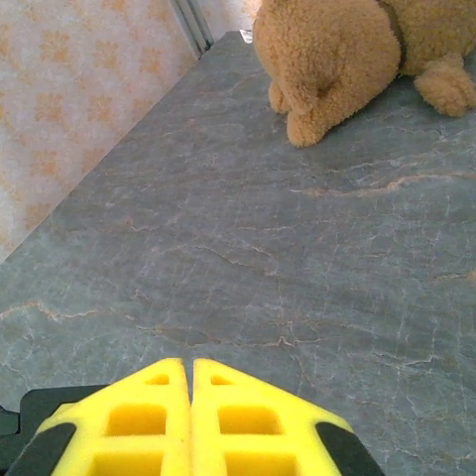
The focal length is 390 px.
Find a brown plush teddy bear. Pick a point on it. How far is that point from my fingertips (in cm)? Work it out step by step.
Where the fingertips would meet: pixel (194, 380), depth ≈ 9.3 cm
Brown plush teddy bear: pixel (329, 54), depth ≈ 36.8 cm
Forward = object depth - fingertip depth = 36.8 - 9.3 = 27.5 cm
Right of the fingertips ≈ 13.0 cm
Down from the fingertips ≈ -20.8 cm
Distance = √(forward² + right² + down²) = √(27.5² + 13.0² + (-20.8)²) = 36.8 cm
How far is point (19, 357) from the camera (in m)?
0.44
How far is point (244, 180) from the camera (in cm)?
45.5
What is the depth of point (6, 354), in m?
0.46
